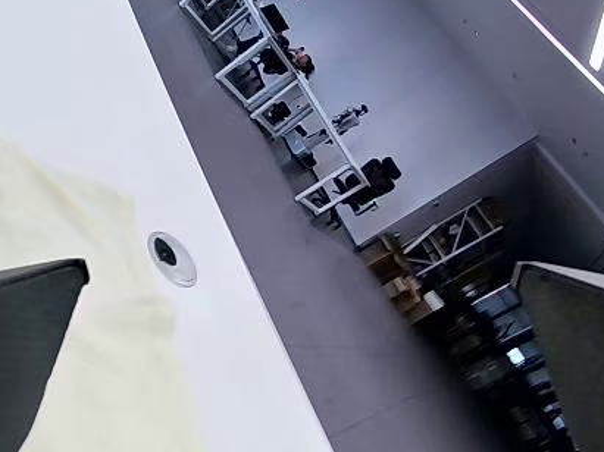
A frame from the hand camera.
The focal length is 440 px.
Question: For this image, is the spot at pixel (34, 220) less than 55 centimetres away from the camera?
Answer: Yes

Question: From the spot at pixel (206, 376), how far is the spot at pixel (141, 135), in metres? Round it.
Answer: Roughly 0.29 metres

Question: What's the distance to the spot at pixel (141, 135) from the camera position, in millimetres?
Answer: Roughly 503 millimetres

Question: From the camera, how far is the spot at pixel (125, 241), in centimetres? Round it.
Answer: Roughly 36 centimetres

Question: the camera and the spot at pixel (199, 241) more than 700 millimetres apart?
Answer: No

